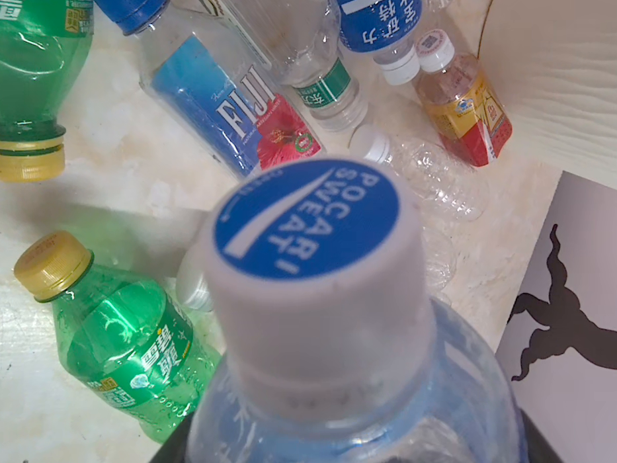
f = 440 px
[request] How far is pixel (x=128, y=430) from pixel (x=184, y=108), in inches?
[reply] About 9.1 inches.
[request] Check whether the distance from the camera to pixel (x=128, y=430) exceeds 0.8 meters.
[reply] no
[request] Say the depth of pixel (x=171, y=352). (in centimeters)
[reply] Approximately 27.4 centimeters.
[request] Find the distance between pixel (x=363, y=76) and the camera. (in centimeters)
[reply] Depth: 35.6 centimeters.
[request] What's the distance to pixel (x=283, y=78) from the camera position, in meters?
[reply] Close to 0.268 meters.
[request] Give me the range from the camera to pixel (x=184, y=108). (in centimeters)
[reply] Around 23.9 centimeters.
